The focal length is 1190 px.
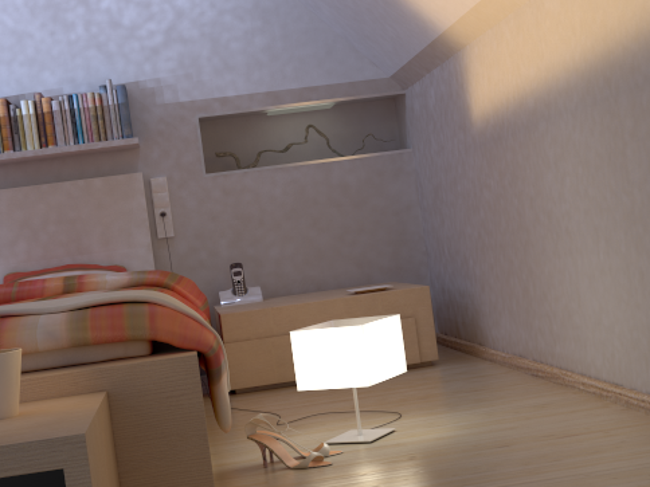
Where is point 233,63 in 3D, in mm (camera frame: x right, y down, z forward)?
(-441, -860, 5708)

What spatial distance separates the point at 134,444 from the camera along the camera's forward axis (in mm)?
2644

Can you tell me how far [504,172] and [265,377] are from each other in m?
1.27

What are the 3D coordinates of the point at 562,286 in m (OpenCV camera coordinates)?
(0.76, 0.14, 3.82)

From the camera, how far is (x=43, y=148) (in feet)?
17.8

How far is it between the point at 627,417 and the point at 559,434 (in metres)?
0.23

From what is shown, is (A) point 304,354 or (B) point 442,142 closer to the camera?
(A) point 304,354

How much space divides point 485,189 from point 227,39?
1.74 meters

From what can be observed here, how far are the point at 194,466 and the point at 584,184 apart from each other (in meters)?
1.50

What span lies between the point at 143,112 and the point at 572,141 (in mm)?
2664

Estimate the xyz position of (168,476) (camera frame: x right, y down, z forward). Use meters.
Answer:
(-0.35, 0.52, 2.65)

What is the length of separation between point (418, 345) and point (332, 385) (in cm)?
163

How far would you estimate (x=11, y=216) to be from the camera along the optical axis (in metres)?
5.47

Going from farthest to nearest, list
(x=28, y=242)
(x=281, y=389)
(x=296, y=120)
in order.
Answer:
(x=296, y=120)
(x=28, y=242)
(x=281, y=389)

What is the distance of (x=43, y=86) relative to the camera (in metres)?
5.60

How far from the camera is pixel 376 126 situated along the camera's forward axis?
20.0 feet

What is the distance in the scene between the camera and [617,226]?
3.28 meters

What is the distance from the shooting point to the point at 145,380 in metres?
2.65

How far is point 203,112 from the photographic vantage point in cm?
569

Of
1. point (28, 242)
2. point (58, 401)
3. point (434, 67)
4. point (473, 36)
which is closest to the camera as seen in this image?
point (58, 401)

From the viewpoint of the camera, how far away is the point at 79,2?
5622 millimetres

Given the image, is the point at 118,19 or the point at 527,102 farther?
the point at 118,19

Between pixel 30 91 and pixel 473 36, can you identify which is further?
pixel 30 91
